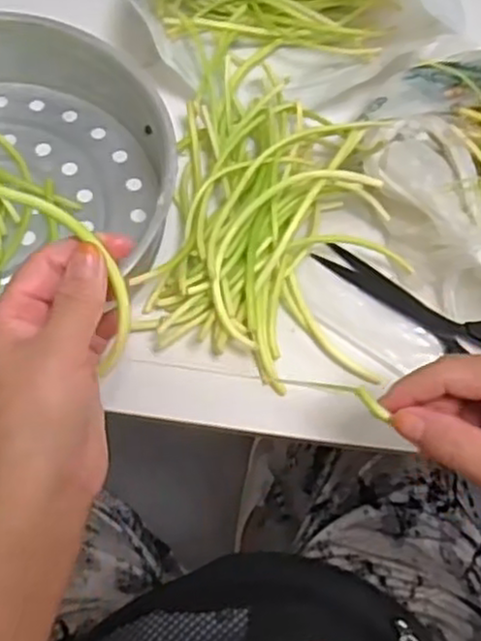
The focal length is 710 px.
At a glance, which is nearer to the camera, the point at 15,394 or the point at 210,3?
the point at 15,394

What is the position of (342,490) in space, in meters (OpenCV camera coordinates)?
(0.093, 0.155, 0.656)

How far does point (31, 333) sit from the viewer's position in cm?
31.0

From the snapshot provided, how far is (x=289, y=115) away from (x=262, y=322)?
6.90 inches

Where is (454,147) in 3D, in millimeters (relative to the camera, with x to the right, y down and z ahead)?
(150, -121, 496)

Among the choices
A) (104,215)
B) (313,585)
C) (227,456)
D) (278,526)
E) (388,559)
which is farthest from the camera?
(227,456)

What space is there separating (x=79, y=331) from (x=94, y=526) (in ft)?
1.20

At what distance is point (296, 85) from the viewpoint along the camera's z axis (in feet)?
1.82

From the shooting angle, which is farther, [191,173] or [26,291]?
[191,173]

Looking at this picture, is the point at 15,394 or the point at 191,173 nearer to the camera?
the point at 15,394

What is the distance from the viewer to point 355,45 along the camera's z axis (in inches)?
21.48

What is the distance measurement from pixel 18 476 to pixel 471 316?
12.34 inches

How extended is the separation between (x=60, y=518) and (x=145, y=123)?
29.1cm

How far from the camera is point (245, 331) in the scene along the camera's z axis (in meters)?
0.44

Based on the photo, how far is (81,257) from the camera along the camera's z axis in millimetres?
318

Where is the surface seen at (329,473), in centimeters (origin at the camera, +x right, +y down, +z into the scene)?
(8.6, 14.8, 69.4)

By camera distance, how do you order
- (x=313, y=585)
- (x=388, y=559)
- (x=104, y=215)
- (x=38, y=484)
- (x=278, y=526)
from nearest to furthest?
(x=38, y=484) < (x=313, y=585) < (x=104, y=215) < (x=388, y=559) < (x=278, y=526)

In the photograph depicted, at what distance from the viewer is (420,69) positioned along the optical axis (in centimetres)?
52.7

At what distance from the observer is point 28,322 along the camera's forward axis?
31.4cm

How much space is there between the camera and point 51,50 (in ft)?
1.65

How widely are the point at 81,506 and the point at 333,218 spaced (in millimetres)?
293

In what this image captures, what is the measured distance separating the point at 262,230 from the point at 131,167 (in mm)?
121

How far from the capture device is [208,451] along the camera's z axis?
3.793 ft
